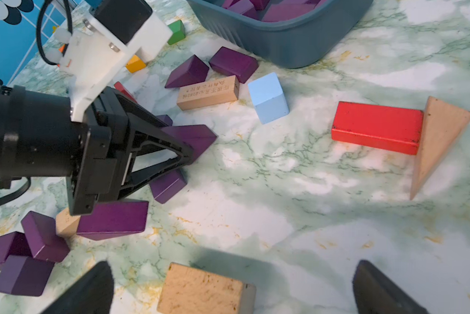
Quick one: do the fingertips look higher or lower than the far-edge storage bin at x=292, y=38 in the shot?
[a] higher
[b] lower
b
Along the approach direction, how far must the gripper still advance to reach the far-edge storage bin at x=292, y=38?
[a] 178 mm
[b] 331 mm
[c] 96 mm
a
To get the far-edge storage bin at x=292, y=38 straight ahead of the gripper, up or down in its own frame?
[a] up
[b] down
a
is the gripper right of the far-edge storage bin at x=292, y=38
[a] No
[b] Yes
a
